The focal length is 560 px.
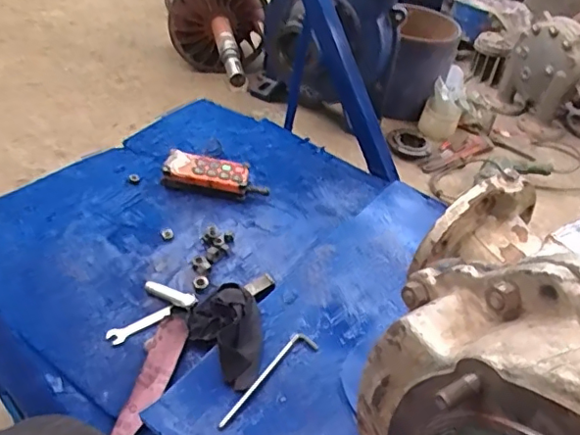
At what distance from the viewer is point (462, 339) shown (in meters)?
0.46

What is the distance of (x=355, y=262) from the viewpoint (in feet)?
3.15

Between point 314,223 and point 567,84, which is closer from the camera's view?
point 314,223

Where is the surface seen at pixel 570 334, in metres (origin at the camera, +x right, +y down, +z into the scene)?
(0.204, 0.085, 0.406)

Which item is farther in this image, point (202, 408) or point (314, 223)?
point (314, 223)

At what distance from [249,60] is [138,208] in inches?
43.31

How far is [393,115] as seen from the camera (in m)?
1.75

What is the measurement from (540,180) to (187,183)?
44.68 inches

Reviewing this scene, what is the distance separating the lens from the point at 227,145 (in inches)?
46.82

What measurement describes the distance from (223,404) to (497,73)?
1.79 meters

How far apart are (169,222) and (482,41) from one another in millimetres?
1633

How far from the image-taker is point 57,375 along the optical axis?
0.74 m

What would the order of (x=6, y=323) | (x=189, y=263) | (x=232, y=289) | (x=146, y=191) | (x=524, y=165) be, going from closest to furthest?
(x=6, y=323) → (x=232, y=289) → (x=189, y=263) → (x=146, y=191) → (x=524, y=165)

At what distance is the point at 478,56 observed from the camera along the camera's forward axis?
2153 mm

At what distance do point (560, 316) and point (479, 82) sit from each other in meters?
1.89

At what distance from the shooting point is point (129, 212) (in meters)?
0.99

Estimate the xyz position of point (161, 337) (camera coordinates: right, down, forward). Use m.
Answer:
(-0.183, 0.170, 0.792)

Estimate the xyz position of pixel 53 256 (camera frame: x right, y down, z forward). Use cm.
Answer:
(-37.2, 6.1, 87.6)

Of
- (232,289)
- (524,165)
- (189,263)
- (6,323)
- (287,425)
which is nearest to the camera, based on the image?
(6,323)

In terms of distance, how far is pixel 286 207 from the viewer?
3.526 feet

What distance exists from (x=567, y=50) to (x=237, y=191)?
1.32 metres

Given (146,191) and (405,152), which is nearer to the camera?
(146,191)

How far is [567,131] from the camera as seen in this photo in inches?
77.14
